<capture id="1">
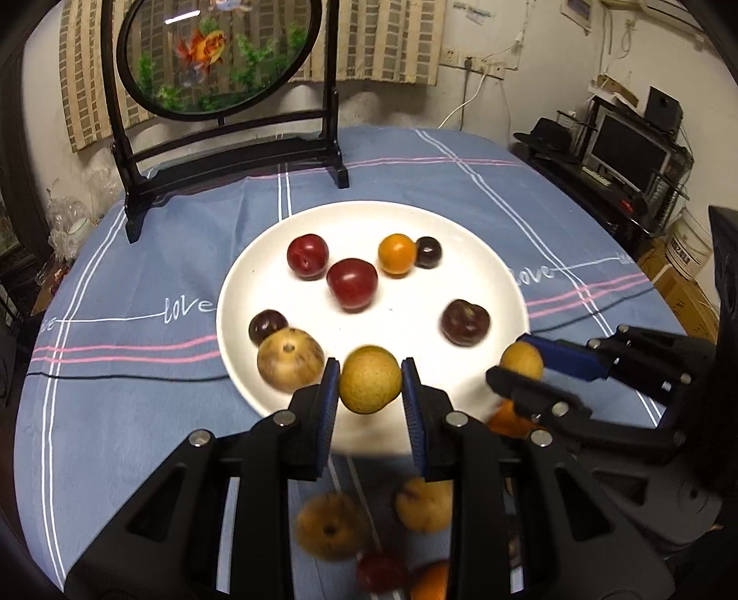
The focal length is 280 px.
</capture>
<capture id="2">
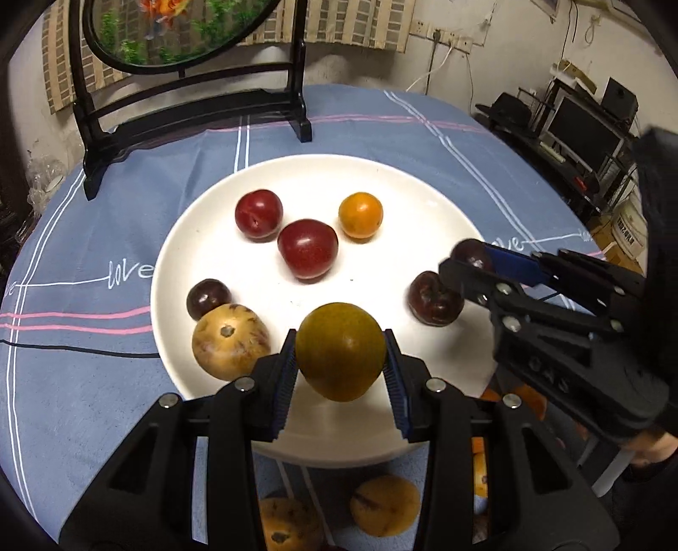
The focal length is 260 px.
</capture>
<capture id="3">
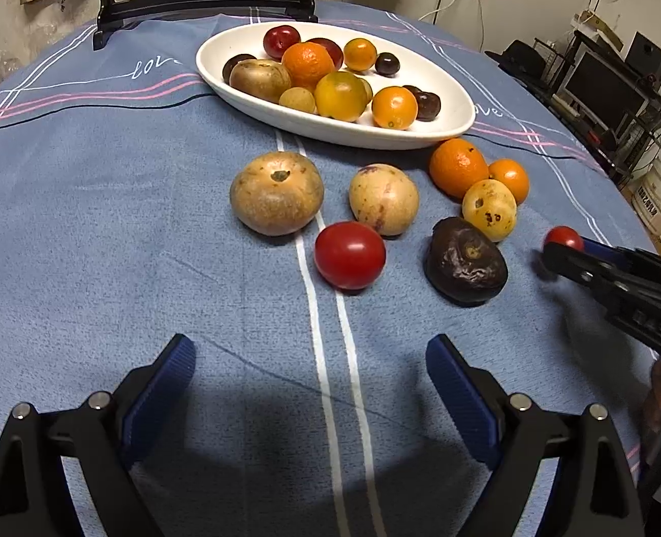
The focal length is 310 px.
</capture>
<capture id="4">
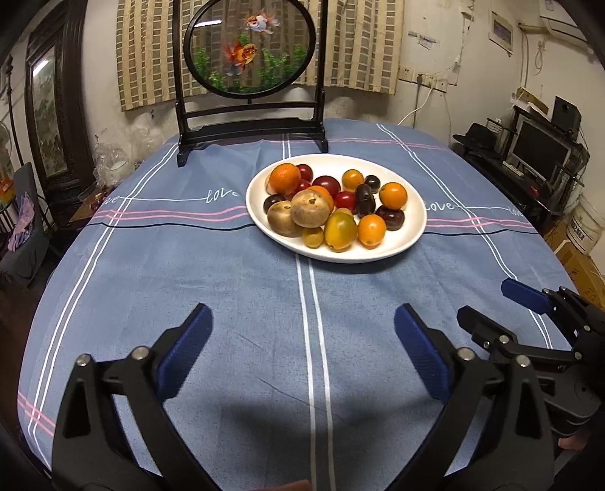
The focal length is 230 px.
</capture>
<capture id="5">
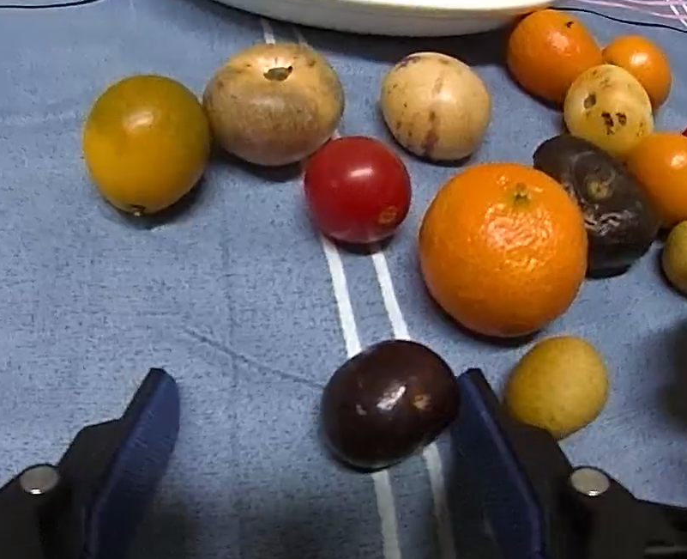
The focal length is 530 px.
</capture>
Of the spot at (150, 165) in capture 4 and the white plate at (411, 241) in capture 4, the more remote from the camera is the spot at (150, 165) in capture 4.
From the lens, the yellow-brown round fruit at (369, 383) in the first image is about 10.6cm away.
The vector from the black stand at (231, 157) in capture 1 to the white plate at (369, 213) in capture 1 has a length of 25.3cm.
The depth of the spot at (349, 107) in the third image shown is 19.1cm.
